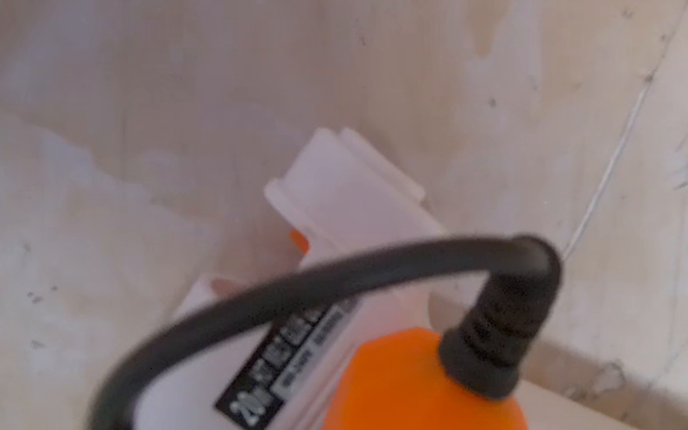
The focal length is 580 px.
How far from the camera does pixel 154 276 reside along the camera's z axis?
0.398 ft

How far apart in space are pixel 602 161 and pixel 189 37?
79 millimetres

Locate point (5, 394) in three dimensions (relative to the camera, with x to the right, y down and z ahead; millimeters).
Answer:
(-65, 34, 126)

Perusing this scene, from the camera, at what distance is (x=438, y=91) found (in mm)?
112

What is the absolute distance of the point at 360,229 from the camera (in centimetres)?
10.9

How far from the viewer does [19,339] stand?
4.94 inches

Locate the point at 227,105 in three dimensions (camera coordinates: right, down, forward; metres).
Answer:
(-0.020, -0.018, 0.118)

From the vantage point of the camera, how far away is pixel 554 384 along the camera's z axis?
11.1 centimetres

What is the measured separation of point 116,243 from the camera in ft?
0.400

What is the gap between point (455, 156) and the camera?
0.112 m

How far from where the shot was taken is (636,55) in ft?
0.349

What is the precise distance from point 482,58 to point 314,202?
0.131 feet

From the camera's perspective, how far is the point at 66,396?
0.125 m

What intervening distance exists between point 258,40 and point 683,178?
0.084 meters

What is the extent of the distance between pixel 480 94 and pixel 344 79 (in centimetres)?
2.5

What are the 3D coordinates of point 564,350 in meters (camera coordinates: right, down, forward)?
(0.045, 0.026, 0.110)
